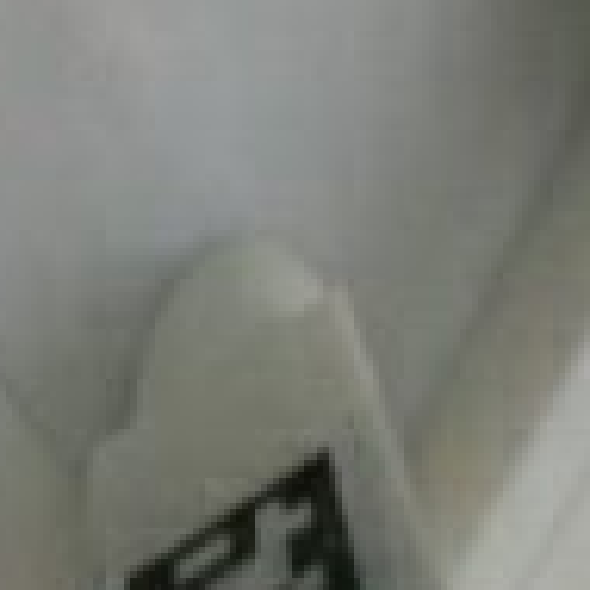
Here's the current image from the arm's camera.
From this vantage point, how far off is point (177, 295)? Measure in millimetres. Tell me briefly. Point (177, 295) appears at a camera distance of 135 millimetres.
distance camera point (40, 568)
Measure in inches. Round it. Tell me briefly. From the lens, point (40, 568) is about 5 inches away.
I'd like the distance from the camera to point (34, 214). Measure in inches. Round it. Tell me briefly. Relative to the camera, point (34, 214) sits at a depth of 5 inches.
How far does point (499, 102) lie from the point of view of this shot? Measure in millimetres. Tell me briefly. Point (499, 102) has a depth from the camera of 139 millimetres.
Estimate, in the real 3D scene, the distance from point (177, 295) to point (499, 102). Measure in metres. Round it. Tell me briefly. The actual distance between point (177, 295) and point (499, 102) is close to 0.05 metres.
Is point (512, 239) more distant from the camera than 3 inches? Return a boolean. true
